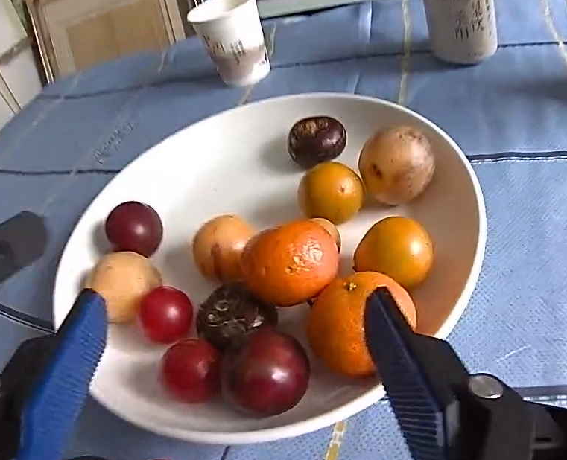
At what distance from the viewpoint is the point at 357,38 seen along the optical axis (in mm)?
455

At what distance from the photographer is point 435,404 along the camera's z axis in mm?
79

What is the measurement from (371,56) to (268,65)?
0.109m

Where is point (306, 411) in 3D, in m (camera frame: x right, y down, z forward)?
(0.011, 0.077, 0.185)

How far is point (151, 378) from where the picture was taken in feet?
0.748

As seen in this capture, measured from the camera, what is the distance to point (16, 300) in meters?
0.317

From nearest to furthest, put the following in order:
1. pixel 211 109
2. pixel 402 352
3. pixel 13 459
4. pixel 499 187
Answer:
pixel 13 459
pixel 402 352
pixel 499 187
pixel 211 109

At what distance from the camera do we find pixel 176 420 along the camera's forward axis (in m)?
0.190

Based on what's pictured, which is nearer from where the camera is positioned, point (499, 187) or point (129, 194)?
point (499, 187)

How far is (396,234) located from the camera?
213 mm

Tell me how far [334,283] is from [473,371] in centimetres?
8.1

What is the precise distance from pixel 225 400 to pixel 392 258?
0.101m

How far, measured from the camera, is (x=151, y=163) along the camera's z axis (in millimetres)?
334

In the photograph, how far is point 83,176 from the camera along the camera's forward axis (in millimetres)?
415

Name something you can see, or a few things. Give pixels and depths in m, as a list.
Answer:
- plate (463,184): 0.236 m

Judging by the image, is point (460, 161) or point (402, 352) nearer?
point (402, 352)

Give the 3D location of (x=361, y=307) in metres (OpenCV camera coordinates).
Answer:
(0.032, 0.032, 0.184)

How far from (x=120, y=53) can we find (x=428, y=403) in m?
1.440
